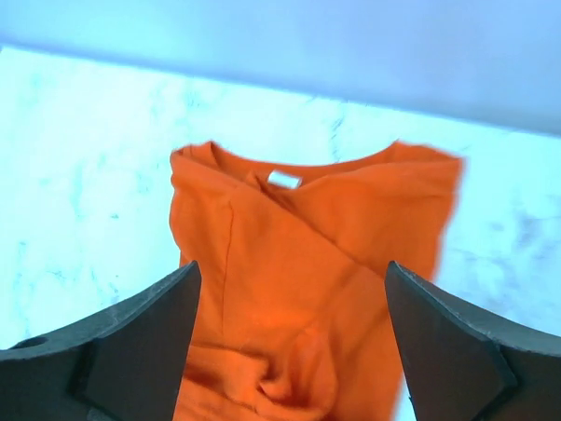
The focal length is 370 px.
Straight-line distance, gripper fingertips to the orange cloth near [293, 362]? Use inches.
5.5 in

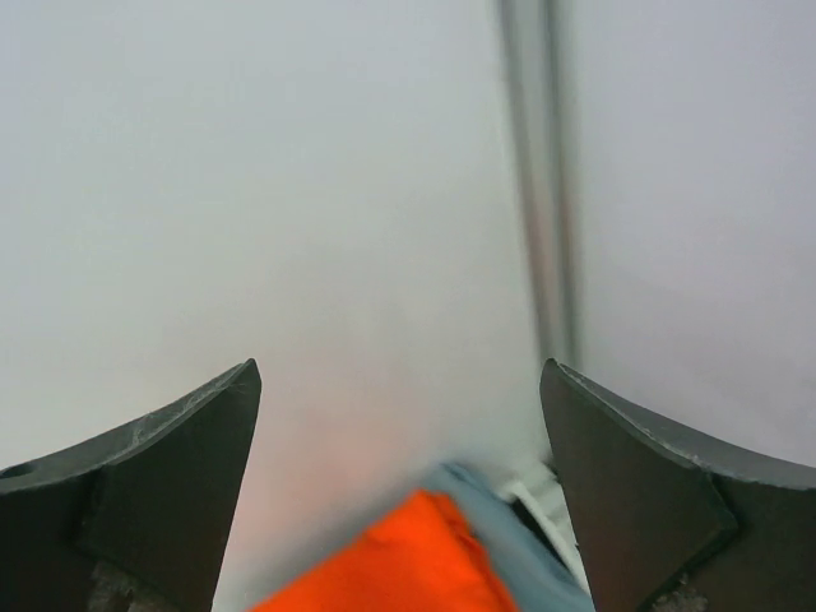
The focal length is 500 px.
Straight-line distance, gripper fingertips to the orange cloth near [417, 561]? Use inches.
12.4 in

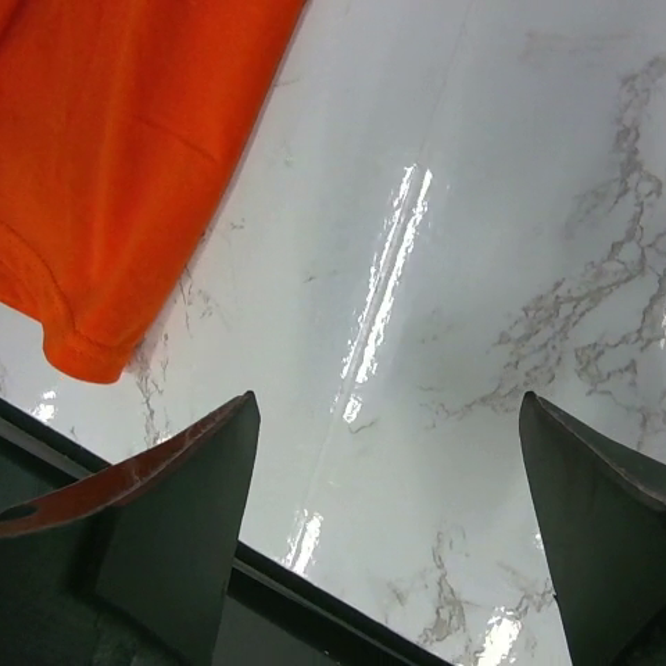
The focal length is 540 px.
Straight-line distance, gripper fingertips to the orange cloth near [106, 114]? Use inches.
6.9 in

